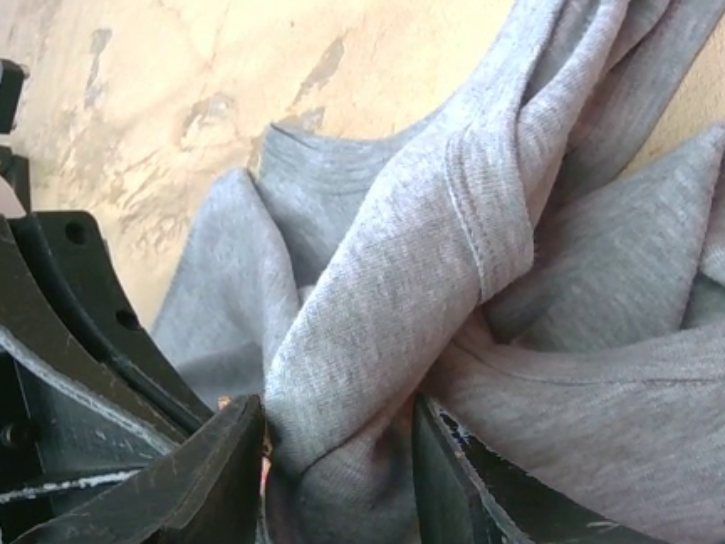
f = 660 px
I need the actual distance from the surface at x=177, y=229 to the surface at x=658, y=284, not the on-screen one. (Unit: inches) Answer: 9.8
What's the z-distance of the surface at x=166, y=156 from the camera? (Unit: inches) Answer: 14.2
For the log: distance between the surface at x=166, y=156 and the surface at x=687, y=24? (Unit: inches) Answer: 10.3
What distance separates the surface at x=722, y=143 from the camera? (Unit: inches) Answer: 5.7
